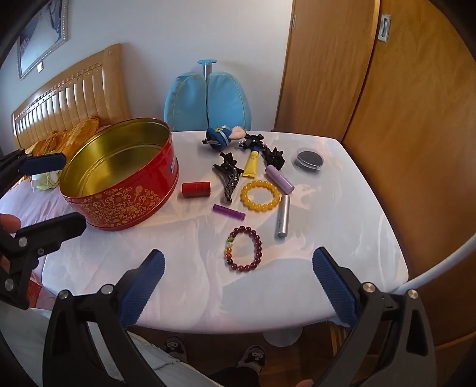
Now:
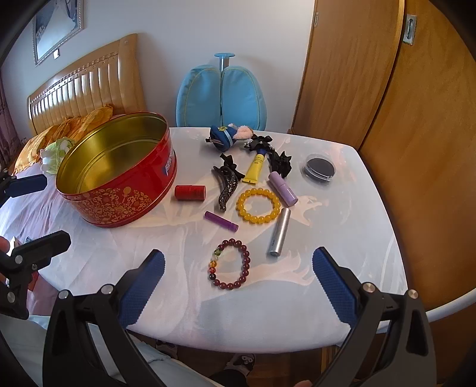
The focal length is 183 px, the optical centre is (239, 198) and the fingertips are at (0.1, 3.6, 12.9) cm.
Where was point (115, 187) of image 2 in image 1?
[128, 186]
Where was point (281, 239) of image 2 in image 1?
[285, 222]
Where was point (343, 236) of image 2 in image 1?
[338, 216]
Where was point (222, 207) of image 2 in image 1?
[229, 199]
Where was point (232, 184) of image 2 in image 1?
[234, 178]
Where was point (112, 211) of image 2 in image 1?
[123, 212]
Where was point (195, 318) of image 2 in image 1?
[220, 303]
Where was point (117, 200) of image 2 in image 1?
[129, 199]
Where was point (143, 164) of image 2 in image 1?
[152, 165]
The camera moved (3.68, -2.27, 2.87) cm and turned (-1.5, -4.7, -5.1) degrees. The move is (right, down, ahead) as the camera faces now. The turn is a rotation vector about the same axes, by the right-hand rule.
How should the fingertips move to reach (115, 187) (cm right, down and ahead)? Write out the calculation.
In image 1: (128, 186)
Lens distortion: too large to triangulate
Depth by eye ≈ 22.3 cm
Right of the camera ≈ -18.2 cm
Down from the camera ≈ -1.7 cm
Offset = (right, down, depth) - fingertips = (-18.2, -1.7, 22.3) - (0.1, 3.6, 12.9) = (-18.3, -5.3, 9.4) cm
Between the fingers? no
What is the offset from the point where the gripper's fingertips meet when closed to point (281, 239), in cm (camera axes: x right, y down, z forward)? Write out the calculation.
In image 1: (285, 222)
Lens distortion: small
Corrected for the turn = (285, 222) rotated by (1.5, 4.7, 5.1) degrees = (299, 222)
Disparity in x = 299 - 281 = 18 px
Pixels from centre = 299 - 239 = 60 px
Depth = (focal length * move right - pixels from centre * move ahead) / disparity = (183 * 3.68 - 60 * 2.87) / 18 = (673.44 - 172.2) / 18 = 501.24 / 18 = 27.8 cm
Right of the camera ≈ 6.5 cm
Down from the camera ≈ 6.4 cm
Offset = (right, down, depth) - fingertips = (6.5, 6.4, 27.8) - (0.1, 3.6, 12.9) = (6.4, 2.8, 14.9) cm
Between the fingers? no
